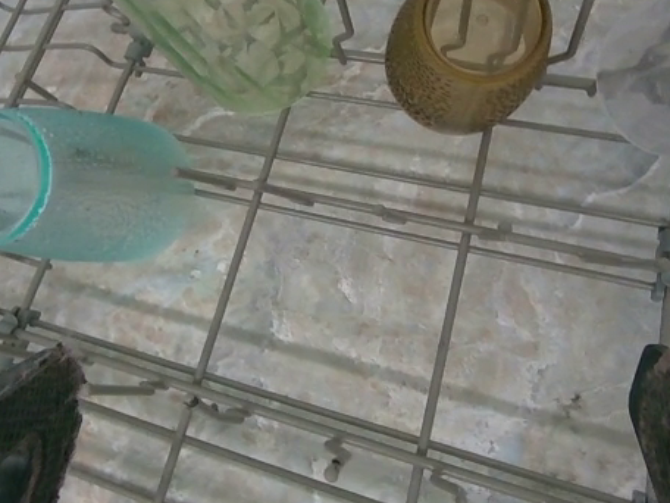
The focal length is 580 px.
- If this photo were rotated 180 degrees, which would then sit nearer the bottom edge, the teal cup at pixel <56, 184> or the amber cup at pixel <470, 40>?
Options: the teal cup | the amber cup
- the amber cup
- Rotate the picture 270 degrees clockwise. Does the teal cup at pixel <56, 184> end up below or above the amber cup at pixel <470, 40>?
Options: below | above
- below
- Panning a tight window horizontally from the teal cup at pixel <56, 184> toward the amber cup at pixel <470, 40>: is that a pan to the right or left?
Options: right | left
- right
